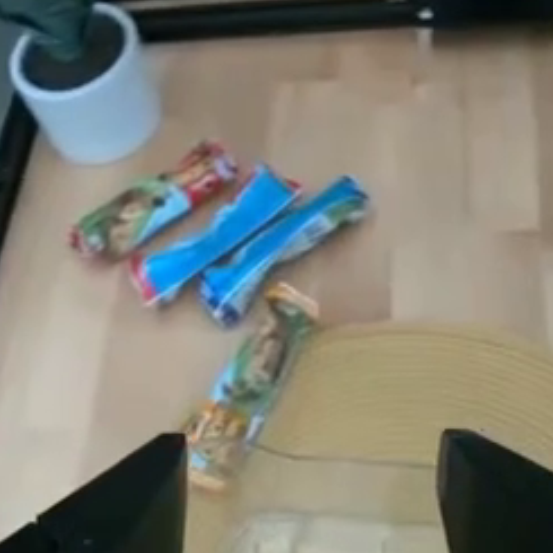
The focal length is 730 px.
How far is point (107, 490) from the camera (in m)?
0.084
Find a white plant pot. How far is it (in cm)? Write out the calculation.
Position in the image: (100, 118)
Opposite edges: (34, 114), (147, 63)
Size in the image = √((147 − 34)² + (114 − 63)²) = 124 px
Real size ≈ 9.1 cm
Distance = focal length × real size / size in the image = 730 × 9.1 / 124 = 53.6 cm
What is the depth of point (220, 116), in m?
0.575
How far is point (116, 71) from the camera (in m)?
0.514
